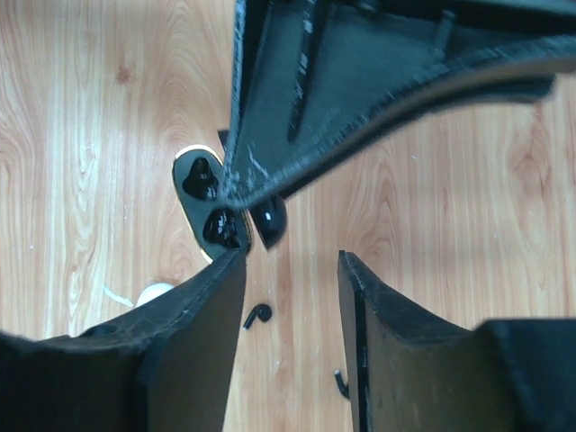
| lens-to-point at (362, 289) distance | 10.0 centimetres |
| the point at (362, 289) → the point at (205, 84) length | 33.8 centimetres |
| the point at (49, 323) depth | 35.3 centimetres |
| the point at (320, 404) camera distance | 37.7 centimetres |
